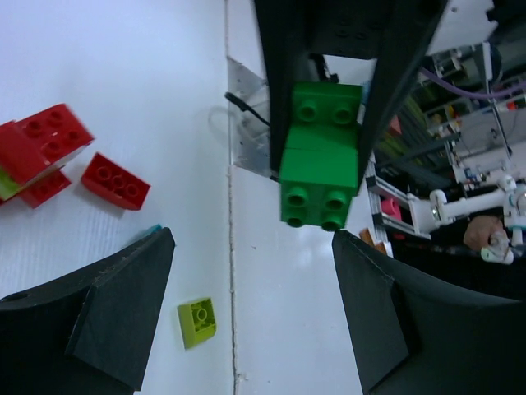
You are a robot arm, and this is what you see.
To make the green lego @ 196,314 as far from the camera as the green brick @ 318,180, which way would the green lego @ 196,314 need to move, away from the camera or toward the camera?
Toward the camera
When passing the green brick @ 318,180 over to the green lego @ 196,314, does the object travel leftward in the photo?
Yes
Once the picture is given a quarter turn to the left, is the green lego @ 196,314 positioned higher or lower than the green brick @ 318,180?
Lower
